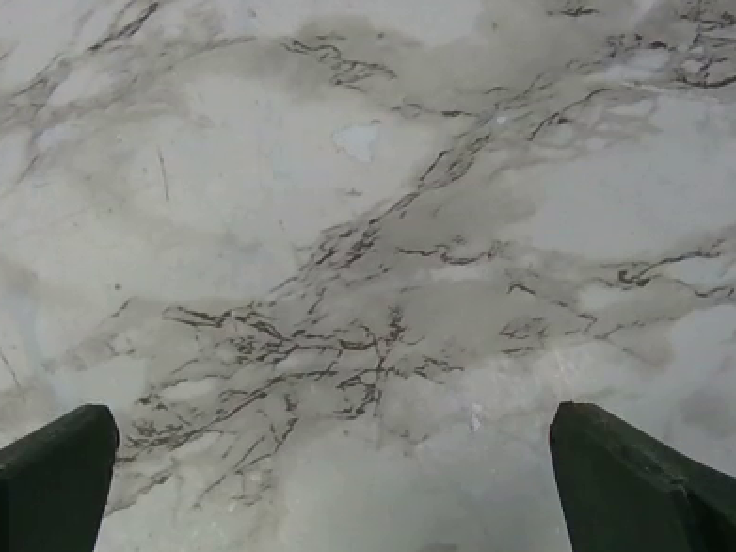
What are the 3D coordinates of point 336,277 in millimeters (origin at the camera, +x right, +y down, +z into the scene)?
(-10, 1, 241)

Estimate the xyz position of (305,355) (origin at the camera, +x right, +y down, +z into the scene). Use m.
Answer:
(-0.020, 0.025, 0.235)

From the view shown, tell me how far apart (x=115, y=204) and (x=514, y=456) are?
159 mm

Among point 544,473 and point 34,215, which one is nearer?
point 544,473

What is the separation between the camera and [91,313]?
0.250 metres

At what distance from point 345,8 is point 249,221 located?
0.084m

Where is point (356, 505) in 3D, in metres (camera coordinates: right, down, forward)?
(-0.003, 0.069, 0.220)

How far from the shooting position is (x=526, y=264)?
0.233 meters

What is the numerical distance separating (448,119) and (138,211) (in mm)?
110

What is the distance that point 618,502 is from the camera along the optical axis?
11.2 cm

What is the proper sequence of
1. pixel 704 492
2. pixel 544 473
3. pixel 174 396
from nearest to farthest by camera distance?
pixel 704 492, pixel 544 473, pixel 174 396

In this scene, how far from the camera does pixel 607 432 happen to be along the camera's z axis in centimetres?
12.3

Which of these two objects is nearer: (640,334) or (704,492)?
(704,492)

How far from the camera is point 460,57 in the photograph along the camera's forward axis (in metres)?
0.257

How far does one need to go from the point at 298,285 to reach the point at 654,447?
0.478ft

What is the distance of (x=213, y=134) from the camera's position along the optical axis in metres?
0.262

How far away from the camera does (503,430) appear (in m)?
0.220

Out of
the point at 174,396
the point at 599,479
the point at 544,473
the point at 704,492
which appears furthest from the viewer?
the point at 174,396

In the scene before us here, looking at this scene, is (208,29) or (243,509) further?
(208,29)

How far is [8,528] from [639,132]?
0.212 meters

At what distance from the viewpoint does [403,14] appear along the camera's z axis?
264mm

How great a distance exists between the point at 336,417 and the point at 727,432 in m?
0.115

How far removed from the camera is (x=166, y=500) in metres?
0.228
